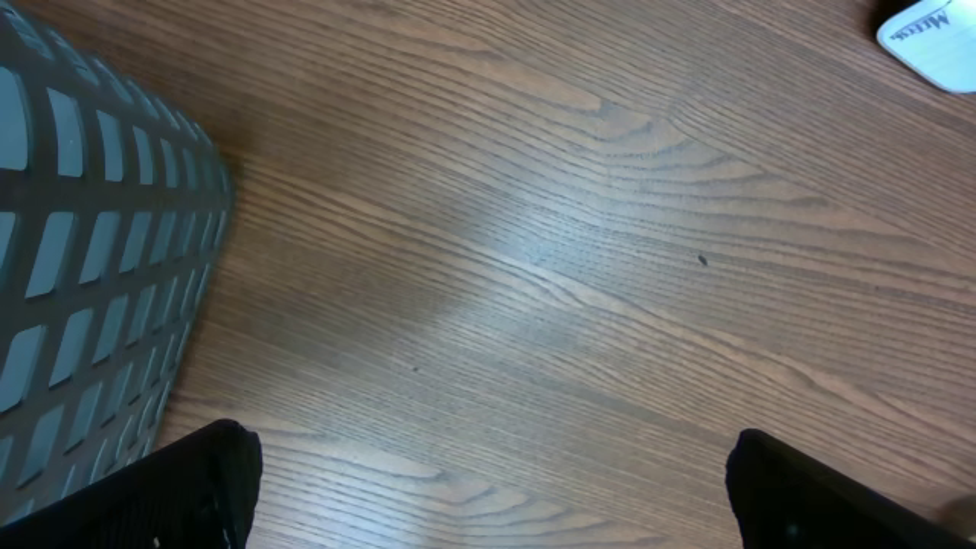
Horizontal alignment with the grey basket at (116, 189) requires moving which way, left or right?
I'd say left.
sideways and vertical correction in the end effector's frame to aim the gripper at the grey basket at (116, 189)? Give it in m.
Move the gripper 0.124 metres to the left and 0.026 metres up.
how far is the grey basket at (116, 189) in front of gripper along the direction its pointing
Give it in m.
Approximately 0.088 metres.
